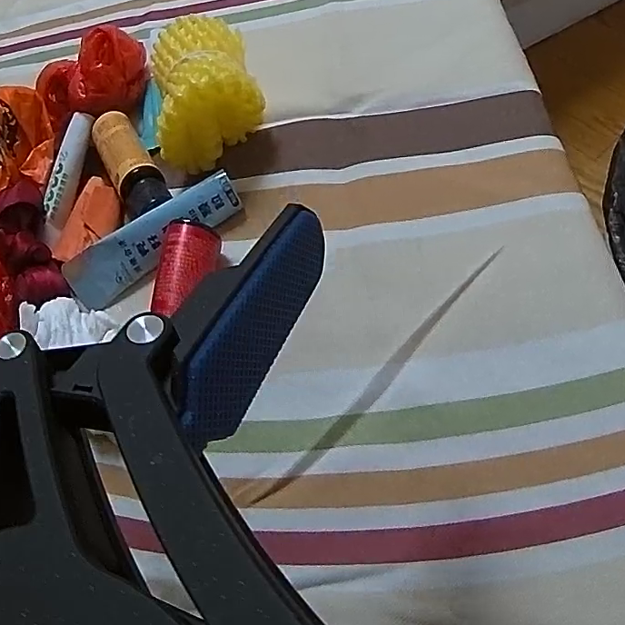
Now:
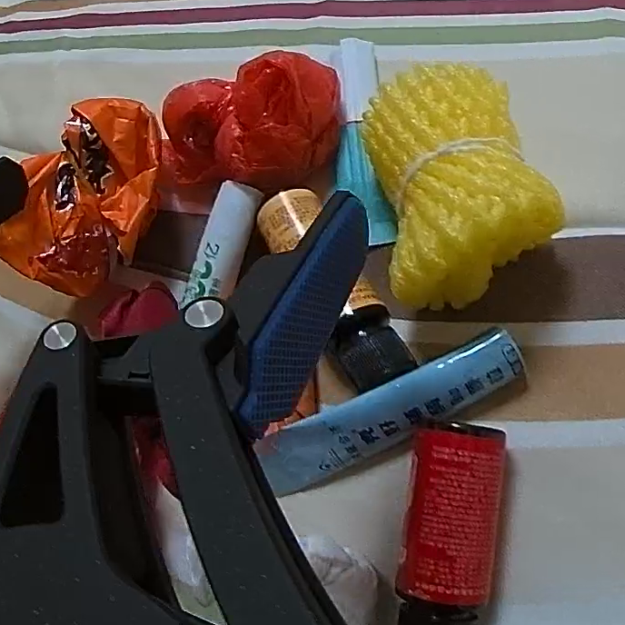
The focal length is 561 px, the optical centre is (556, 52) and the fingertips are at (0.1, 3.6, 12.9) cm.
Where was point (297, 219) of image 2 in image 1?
[112, 125]
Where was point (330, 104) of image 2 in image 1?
[138, 60]
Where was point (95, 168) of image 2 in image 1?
[10, 138]
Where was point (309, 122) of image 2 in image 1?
[124, 67]
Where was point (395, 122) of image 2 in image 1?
[163, 51]
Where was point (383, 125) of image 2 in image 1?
[158, 56]
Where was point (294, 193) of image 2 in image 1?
[113, 113]
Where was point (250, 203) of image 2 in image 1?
[87, 123]
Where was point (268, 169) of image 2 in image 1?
[98, 96]
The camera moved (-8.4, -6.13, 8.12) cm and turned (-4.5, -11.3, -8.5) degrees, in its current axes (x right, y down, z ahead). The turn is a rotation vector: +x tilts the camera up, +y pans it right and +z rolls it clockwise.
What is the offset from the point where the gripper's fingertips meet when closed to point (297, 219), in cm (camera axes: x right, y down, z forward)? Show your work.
In image 1: (112, 125)
Lens distortion: too large to triangulate
Depth by eye ≈ 15.2 cm
Right of the camera ≈ -7.9 cm
Down from the camera ≈ 5.1 cm
From the fingertips = (right, down, depth) − fingertips = (-7.9, 5.1, 15.2) − (0.1, 3.6, 12.9) = (-8.0, 1.5, 2.3) cm
Between the fingers? no
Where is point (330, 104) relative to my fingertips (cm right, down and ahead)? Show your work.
In image 1: (138, 60)
Lens distortion: too large to triangulate
Depth by eye ≈ 18.4 cm
Right of the camera ≈ -7.9 cm
Down from the camera ≈ 1.8 cm
From the fingertips = (right, down, depth) − fingertips = (-7.9, 1.8, 18.4) − (0.1, 3.6, 12.9) = (-8.0, -1.8, 5.5) cm
Between the fingers? no
